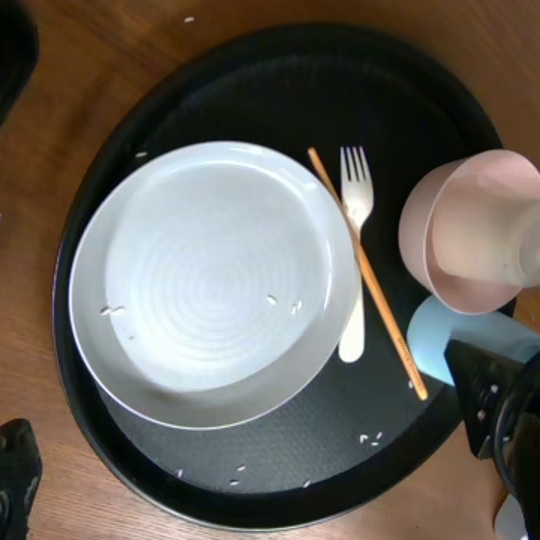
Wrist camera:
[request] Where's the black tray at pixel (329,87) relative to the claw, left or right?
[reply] right
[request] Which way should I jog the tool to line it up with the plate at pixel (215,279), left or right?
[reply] left
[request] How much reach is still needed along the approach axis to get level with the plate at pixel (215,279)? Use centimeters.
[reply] 21.7 centimeters
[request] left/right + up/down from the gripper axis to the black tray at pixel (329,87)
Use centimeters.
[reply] right: 3.3 centimeters and up: 3.9 centimeters
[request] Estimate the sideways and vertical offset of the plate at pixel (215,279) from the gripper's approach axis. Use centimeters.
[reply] left: 4.3 centimeters and down: 7.5 centimeters
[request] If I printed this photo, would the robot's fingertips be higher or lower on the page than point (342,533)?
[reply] higher
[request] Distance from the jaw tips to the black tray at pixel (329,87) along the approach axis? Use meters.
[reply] 0.276 meters
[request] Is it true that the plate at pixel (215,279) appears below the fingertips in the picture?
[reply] no
